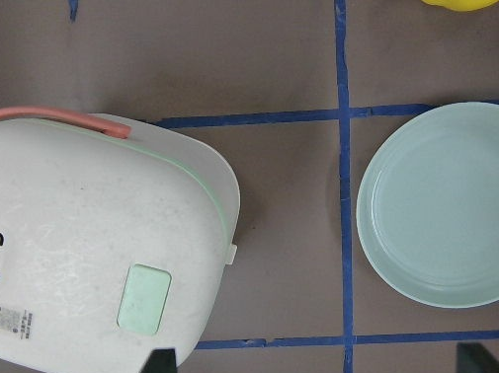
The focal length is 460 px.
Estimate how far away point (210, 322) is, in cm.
48.5
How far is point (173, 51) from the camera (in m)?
0.427
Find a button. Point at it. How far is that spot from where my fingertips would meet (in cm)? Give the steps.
Where the fingertips would meet: at (314, 357), depth: about 16.0 cm
Button: at (146, 287), depth: about 27.9 cm
Ahead = object depth - fingertip depth = 27.9 - 16.0 = 11.9 cm
Right of the fingertips: about -9.5 cm
Down from the fingertips: about 0.2 cm
Straight-line distance = sqrt(ahead^2 + right^2 + down^2) = sqrt(11.9^2 + (-9.5)^2 + 0.2^2) = 15.2 cm
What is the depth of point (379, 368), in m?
0.492
